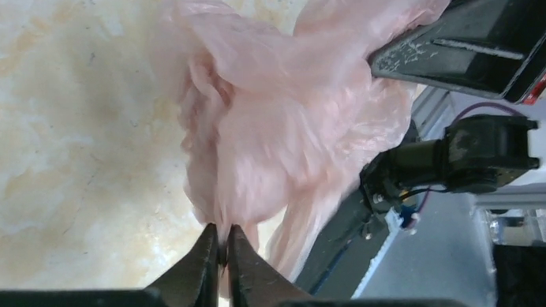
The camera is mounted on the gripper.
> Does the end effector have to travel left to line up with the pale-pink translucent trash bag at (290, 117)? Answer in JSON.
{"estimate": false}
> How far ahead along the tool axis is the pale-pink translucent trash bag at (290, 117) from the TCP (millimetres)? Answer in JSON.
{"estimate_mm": 40}
